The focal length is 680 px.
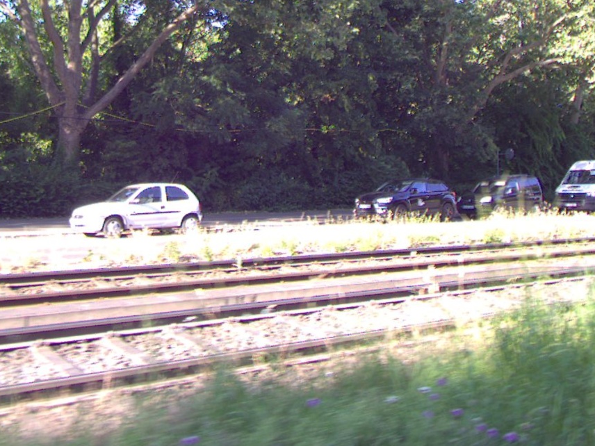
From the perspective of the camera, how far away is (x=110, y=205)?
688 inches

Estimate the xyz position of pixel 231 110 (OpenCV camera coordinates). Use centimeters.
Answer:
(-239, -388, 2443)

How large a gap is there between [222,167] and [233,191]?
148 centimetres

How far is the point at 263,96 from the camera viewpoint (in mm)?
27089

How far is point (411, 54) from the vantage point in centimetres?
3503

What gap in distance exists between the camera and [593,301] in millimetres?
4327

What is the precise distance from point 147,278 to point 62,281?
3.83 ft

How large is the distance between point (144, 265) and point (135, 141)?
16500 mm

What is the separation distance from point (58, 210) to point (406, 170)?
2043 cm

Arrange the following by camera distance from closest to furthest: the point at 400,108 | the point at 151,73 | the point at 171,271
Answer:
the point at 171,271 → the point at 151,73 → the point at 400,108

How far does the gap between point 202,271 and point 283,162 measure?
20.8 metres

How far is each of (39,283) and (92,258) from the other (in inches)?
75.3

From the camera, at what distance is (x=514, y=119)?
143ft

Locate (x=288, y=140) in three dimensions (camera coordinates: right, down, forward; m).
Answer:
(-0.44, -3.56, 31.06)

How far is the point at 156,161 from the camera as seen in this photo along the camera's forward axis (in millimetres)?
25368

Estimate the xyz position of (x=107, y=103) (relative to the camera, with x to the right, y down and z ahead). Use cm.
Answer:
(-811, -490, 2822)

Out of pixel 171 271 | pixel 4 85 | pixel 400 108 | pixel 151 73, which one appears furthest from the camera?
pixel 400 108

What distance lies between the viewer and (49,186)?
856 inches

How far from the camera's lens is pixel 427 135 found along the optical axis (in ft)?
115

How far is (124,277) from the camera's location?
9065 mm

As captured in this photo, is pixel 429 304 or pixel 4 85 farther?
pixel 4 85

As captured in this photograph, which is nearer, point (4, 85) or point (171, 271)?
point (171, 271)

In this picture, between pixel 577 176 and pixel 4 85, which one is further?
pixel 577 176
